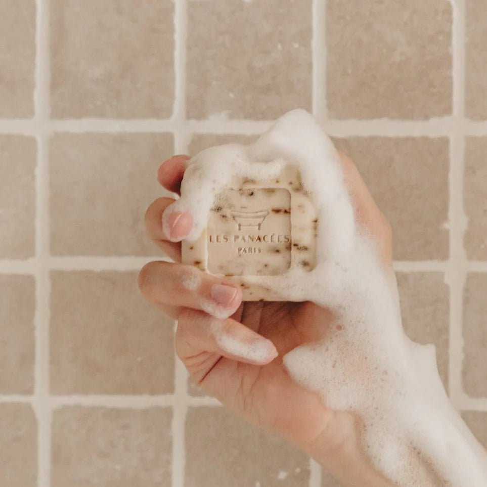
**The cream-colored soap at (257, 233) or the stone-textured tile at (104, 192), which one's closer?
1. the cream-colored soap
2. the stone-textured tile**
1

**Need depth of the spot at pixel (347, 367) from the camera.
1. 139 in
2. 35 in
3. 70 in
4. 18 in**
4

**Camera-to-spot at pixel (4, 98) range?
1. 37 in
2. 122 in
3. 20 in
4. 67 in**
3

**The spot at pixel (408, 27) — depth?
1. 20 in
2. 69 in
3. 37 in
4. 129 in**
1

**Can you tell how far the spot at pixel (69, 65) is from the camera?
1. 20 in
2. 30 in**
1

